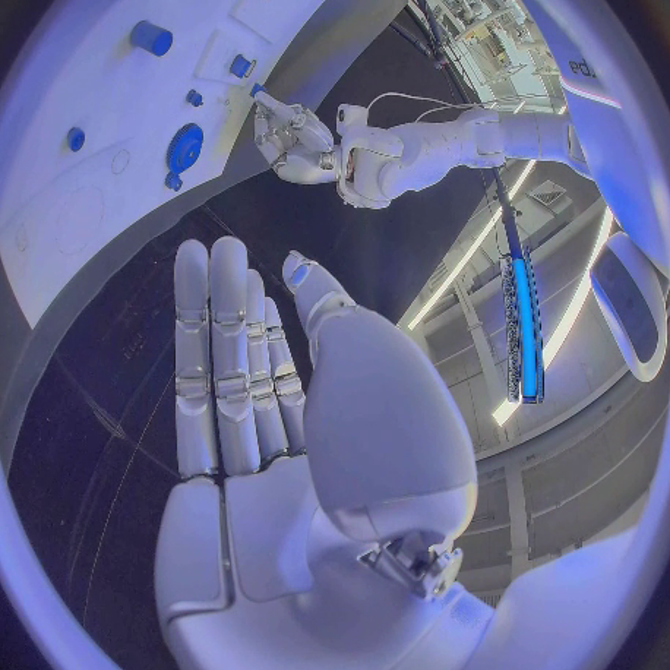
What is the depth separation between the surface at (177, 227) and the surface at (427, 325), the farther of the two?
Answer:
2.36 m
